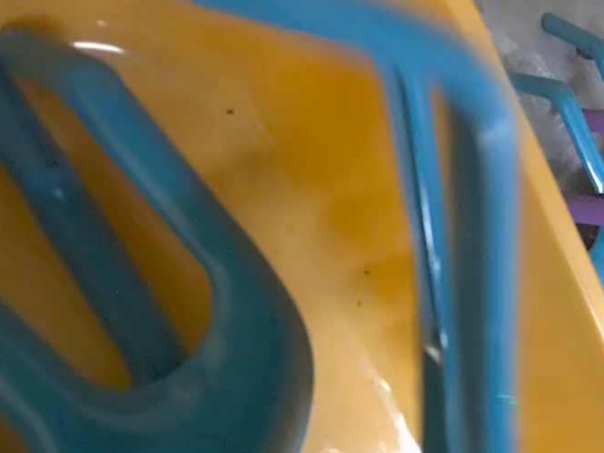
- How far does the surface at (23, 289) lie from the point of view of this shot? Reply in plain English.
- The depth of the surface at (23, 289) is 12.9 cm.
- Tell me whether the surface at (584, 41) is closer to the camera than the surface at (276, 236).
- No
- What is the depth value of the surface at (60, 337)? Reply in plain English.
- The picture puts the surface at (60, 337) at a depth of 13.1 cm.
